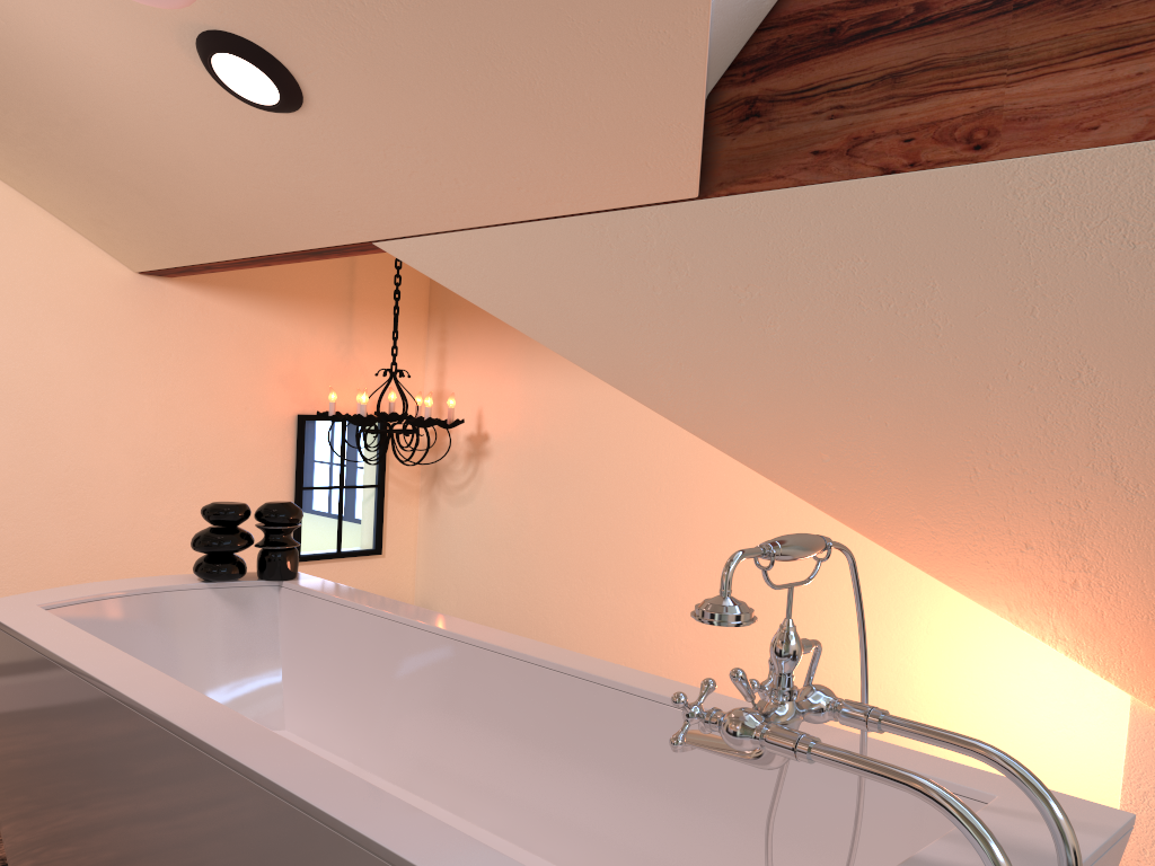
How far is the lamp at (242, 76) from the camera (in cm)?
211.5
